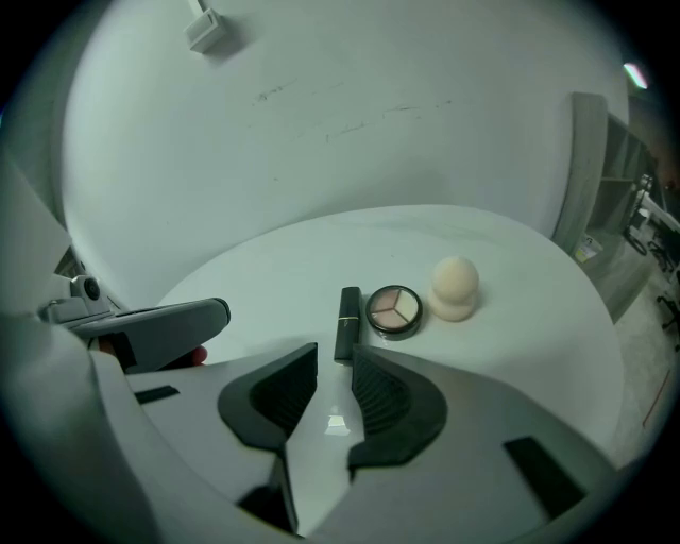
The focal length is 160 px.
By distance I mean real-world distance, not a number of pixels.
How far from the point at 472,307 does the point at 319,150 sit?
40.5cm

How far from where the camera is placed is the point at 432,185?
0.354 m

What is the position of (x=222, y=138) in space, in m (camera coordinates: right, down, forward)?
(-0.291, -0.331, 0.292)

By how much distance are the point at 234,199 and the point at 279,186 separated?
15.2cm

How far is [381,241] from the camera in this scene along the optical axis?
240 millimetres

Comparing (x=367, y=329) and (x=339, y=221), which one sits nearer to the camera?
(x=367, y=329)

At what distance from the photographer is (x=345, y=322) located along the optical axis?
0.447ft

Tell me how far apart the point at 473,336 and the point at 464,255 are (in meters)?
0.104

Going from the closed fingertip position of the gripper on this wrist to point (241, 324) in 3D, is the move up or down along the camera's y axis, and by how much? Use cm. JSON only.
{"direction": "down", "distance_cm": 3.1}

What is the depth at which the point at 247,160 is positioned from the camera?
33.6cm

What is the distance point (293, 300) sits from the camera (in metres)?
0.213

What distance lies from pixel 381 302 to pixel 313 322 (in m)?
0.080

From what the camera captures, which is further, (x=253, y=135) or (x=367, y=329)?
(x=253, y=135)

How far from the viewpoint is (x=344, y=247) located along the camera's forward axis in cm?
26.3

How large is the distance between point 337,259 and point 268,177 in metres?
0.308

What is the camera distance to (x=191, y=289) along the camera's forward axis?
39.8cm

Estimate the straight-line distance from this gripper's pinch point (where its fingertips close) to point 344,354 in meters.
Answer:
0.032

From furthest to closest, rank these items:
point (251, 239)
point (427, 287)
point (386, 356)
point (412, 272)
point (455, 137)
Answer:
point (251, 239), point (455, 137), point (412, 272), point (427, 287), point (386, 356)

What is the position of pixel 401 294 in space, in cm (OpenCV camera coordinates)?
(6.0, 2.5, 14.2)

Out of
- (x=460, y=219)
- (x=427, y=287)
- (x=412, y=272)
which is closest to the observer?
(x=427, y=287)

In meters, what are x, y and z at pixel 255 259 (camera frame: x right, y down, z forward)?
(-0.191, -0.019, 0.356)

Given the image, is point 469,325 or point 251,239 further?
point 251,239

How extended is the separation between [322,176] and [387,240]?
0.817 ft

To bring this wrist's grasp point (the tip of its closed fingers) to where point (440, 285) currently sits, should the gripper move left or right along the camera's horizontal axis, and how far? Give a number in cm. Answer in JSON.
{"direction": "right", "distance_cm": 8.3}

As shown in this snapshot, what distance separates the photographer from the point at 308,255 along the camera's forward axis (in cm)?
28.4

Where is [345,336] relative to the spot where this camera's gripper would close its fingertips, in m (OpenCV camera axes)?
(0.015, 0.004, 0.021)

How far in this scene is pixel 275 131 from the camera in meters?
0.294
